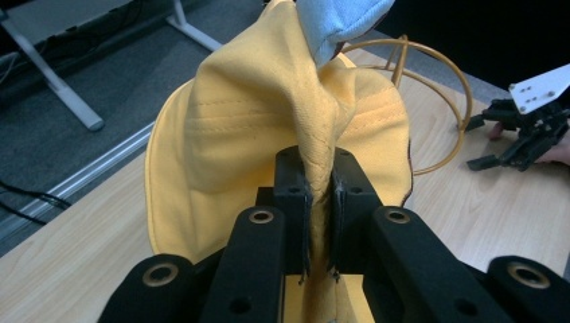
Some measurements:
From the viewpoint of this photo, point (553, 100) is 15in away.
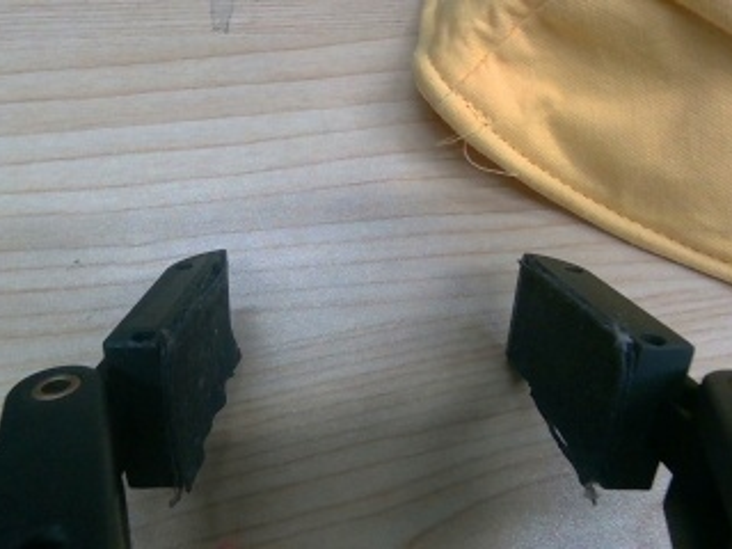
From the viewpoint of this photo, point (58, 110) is 5in away.
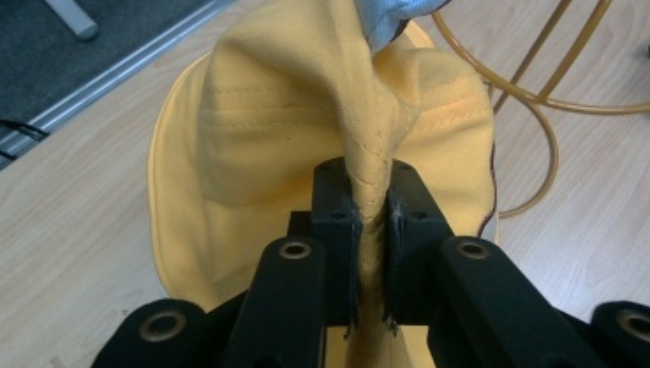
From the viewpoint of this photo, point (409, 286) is 3in away.
